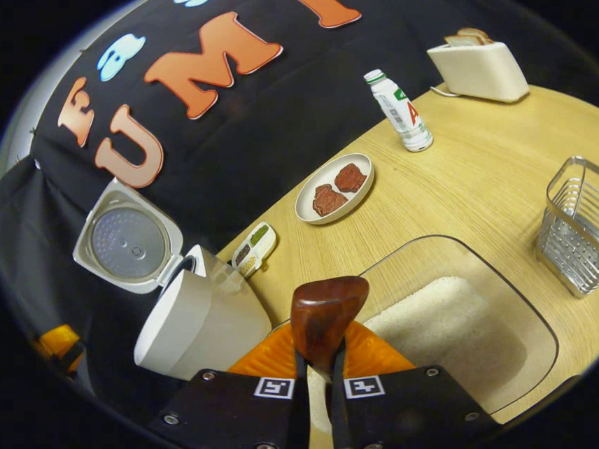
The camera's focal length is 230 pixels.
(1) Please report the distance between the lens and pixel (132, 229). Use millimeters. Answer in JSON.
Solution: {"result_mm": 400}
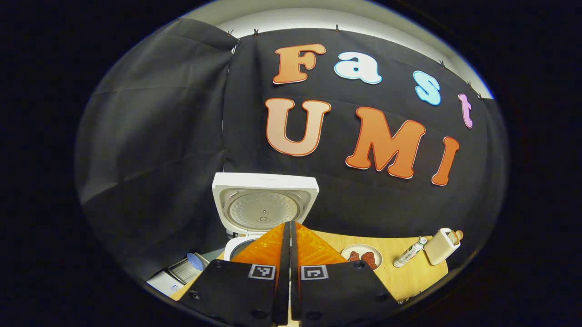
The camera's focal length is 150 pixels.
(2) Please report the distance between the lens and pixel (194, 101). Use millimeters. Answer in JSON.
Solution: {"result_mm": 532}
